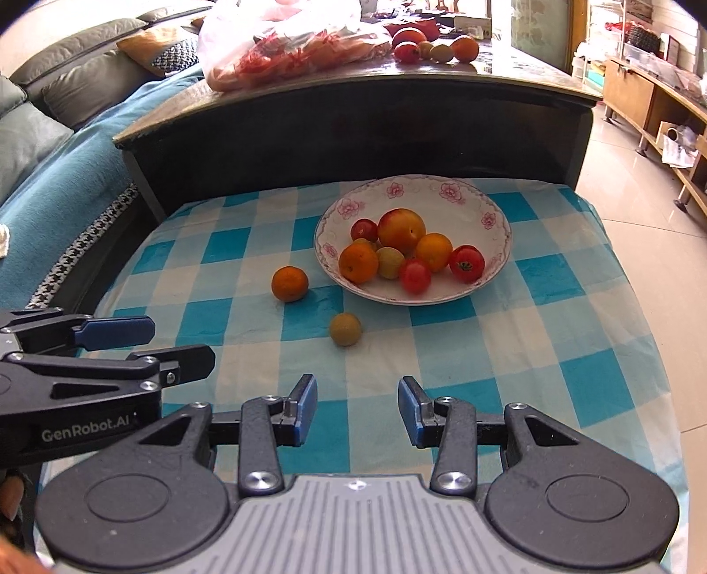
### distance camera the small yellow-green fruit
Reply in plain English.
It's 25.4cm away.

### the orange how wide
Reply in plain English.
Around 3.4cm, I'd say.

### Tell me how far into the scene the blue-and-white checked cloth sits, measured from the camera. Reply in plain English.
That's 25.0cm.

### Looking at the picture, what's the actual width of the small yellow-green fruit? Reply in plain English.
Best guess: 2.6cm.

